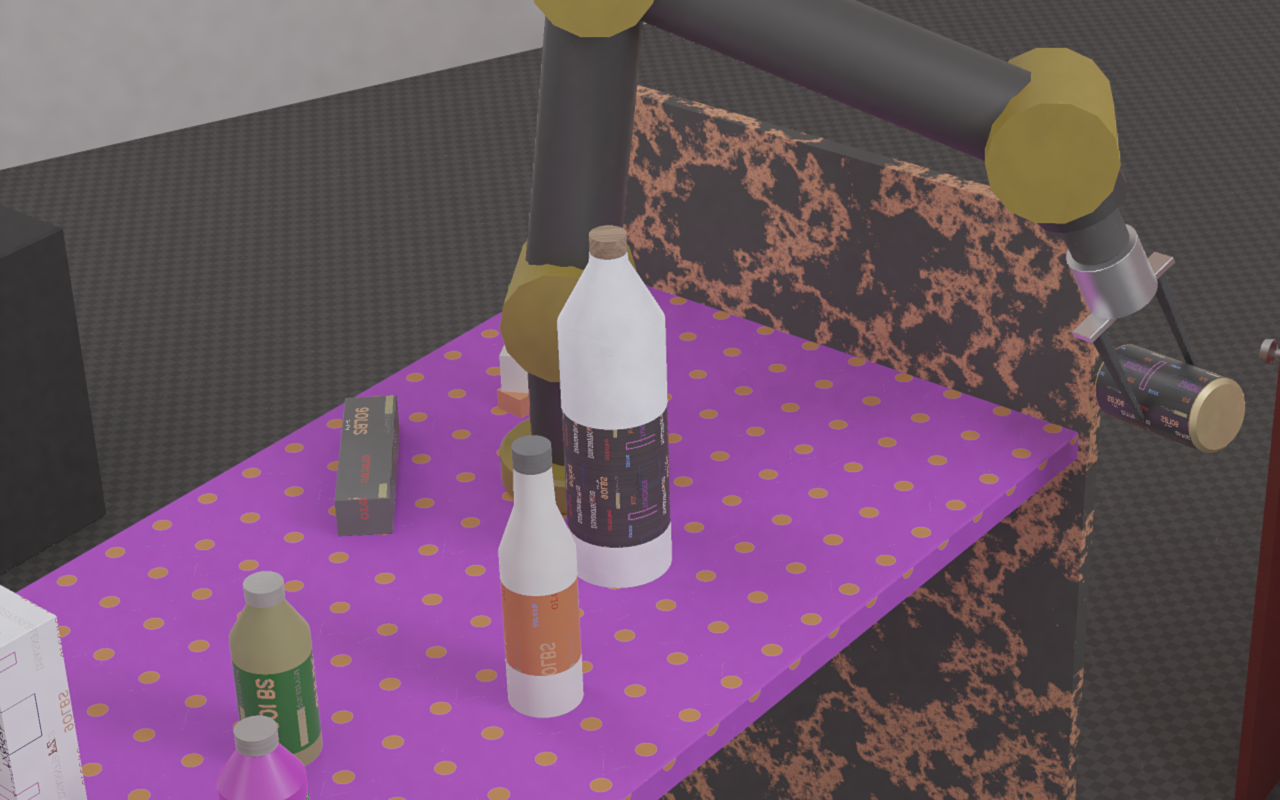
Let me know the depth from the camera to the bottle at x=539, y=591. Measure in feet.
6.6 feet
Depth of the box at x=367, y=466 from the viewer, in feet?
7.7 feet
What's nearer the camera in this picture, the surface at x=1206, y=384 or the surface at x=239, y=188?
The surface at x=1206, y=384
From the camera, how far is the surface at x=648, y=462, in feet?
7.2 feet
